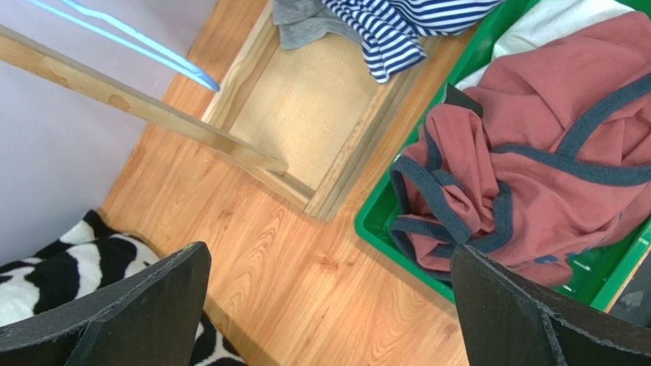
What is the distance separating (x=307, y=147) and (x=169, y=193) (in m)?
0.256

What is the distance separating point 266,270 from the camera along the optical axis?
59.5 centimetres

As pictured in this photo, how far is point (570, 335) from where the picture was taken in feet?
0.242

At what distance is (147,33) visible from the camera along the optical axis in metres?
0.675

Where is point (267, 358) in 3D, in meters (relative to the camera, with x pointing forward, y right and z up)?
(0.566, -0.078, -0.234)

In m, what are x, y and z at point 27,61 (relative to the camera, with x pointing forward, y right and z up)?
(0.302, -0.207, 0.084)

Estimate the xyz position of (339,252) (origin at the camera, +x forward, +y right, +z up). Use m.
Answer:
(0.554, 0.018, -0.090)

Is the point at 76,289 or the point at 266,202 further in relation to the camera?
the point at 266,202

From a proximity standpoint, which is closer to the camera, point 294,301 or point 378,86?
point 378,86

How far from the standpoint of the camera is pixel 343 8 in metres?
0.504

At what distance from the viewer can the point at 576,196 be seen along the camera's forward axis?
35.0cm

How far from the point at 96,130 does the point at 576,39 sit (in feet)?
2.172

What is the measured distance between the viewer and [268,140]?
0.630 m

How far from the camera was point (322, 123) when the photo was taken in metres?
0.597

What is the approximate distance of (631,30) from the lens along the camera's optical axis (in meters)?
0.381

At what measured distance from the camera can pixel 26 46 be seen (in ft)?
0.978

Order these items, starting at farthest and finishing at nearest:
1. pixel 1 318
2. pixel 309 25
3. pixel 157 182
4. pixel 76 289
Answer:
pixel 157 182 → pixel 309 25 → pixel 76 289 → pixel 1 318

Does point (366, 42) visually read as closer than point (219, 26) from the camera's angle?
Yes

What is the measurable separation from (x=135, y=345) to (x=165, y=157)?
0.668m

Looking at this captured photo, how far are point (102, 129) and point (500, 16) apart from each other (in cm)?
59.8

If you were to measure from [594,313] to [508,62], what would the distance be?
14.28 inches

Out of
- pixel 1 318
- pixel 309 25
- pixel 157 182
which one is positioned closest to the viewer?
pixel 1 318

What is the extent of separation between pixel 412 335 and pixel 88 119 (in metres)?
0.567
